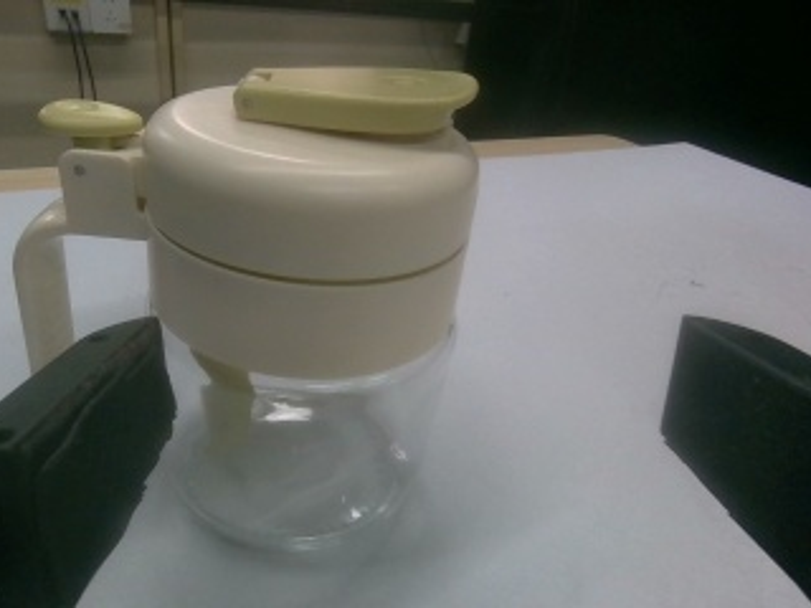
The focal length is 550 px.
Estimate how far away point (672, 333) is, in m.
0.296
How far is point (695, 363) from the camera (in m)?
0.081
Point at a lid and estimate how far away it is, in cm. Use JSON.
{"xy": [295, 203], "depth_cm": 10.5}
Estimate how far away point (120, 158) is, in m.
0.121
